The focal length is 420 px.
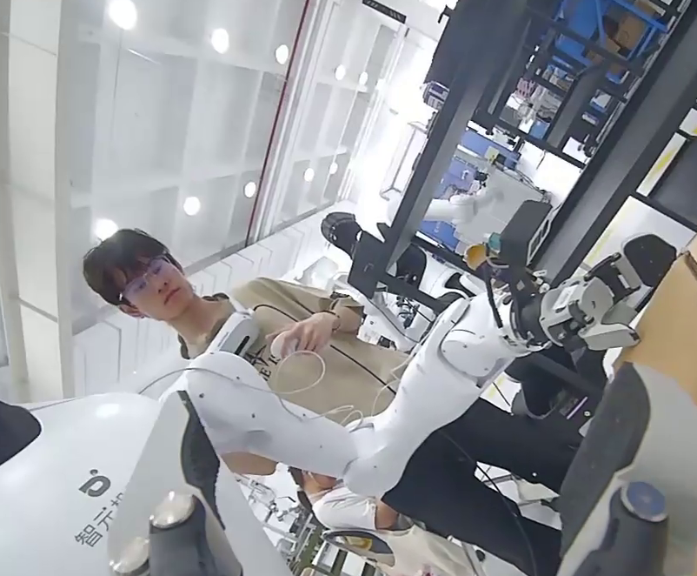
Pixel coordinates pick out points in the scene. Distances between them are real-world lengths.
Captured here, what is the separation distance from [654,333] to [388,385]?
26.73 inches

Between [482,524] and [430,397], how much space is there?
586 millimetres

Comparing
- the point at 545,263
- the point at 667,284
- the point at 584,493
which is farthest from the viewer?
the point at 545,263

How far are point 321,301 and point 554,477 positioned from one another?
0.780 m

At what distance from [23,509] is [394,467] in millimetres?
485

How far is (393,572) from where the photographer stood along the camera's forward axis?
1.363 metres

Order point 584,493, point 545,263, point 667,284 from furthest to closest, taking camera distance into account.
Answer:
point 545,263, point 667,284, point 584,493

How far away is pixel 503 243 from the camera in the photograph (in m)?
0.414

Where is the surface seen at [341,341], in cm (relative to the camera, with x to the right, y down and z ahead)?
(-1.8, 13.5, 100.2)

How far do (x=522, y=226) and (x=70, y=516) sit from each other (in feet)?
1.464

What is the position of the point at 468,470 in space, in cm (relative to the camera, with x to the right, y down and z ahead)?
(29.8, 47.0, 99.6)

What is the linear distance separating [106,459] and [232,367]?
239 millimetres

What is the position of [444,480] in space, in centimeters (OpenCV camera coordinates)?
(22.6, 47.6, 96.1)

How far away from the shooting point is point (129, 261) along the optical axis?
38.69 inches

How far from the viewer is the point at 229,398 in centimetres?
56.3

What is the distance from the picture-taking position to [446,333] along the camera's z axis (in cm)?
56.3

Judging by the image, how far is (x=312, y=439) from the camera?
621mm

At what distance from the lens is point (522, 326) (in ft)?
1.485

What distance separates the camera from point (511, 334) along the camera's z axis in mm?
472

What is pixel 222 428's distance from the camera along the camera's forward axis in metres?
0.564

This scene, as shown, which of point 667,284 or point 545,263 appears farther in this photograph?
point 545,263
